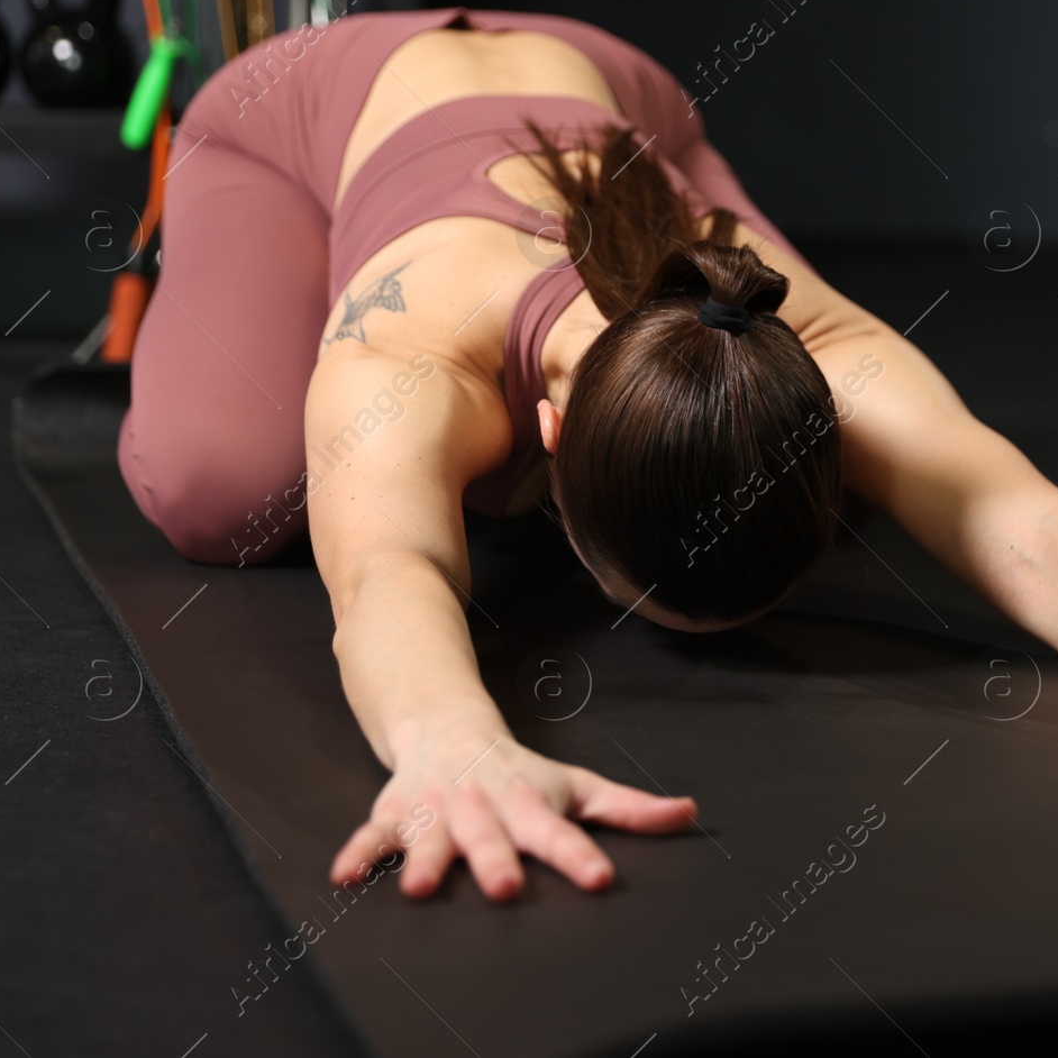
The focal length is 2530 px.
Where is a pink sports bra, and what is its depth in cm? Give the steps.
Pixel: (463, 191)
Edges: (463, 500), (613, 36)
Apparent span = √((613 - 463)² + (500 - 36)²) = 488 px
True span ≈ 40.3 cm
Distance = focal length × true span / apparent span = 2530 × 40.3 / 488 = 208.9 cm
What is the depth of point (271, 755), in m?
1.669
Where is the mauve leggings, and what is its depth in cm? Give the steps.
Pixel: (226, 356)
Edges: (211, 561), (239, 147)
Apparent span = √((239 - 211)² + (561 - 147)²) = 415 px
True span ≈ 35.7 cm
Distance = focal length × true span / apparent span = 2530 × 35.7 / 415 = 217.6 cm
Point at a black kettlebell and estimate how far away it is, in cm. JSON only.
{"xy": [74, 33], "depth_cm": 324.0}
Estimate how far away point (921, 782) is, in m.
1.672
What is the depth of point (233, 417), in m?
2.125
